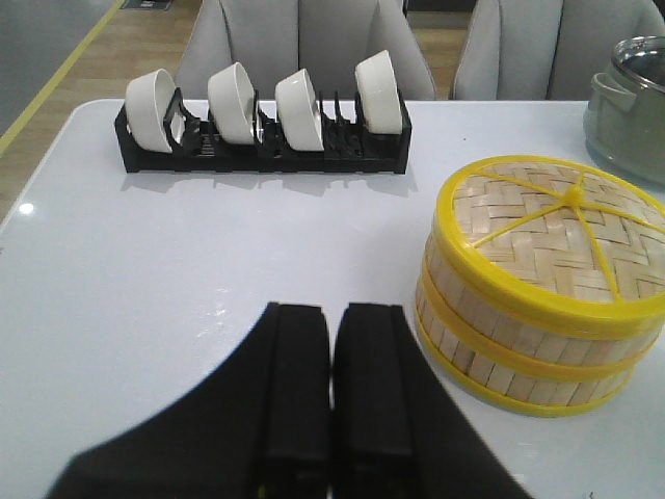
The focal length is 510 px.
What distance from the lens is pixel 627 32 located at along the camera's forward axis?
3.375ft

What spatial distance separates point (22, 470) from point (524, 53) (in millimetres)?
1052

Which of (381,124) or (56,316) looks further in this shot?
(381,124)

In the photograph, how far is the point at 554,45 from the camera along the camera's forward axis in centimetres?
105.4

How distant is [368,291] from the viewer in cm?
57.1

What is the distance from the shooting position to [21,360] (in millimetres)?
487

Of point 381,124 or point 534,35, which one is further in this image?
point 534,35

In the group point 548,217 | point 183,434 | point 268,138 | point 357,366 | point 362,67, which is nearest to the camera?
point 183,434

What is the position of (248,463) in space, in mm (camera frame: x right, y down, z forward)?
(-11, 30, 64)

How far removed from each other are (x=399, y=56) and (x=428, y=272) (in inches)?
22.91

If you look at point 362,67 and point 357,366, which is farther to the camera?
point 362,67

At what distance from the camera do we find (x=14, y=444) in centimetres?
42.6

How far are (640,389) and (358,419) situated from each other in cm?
51.5

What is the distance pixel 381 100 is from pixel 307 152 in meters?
0.131

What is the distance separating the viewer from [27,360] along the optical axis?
487 millimetres

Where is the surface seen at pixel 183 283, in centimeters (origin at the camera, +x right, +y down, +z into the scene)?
(-16.7, 6.3, 57.0)

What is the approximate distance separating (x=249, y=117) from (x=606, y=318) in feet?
1.727

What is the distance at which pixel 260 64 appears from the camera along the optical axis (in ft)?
3.276

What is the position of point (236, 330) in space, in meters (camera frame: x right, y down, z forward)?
(-0.099, 0.106, 0.522)

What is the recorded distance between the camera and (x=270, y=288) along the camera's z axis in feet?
1.866

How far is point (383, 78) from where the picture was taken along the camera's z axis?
67.7 centimetres

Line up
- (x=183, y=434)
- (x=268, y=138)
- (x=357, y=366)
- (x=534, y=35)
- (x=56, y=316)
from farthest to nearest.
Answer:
(x=534, y=35) → (x=268, y=138) → (x=56, y=316) → (x=357, y=366) → (x=183, y=434)

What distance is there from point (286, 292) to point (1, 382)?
0.278 meters
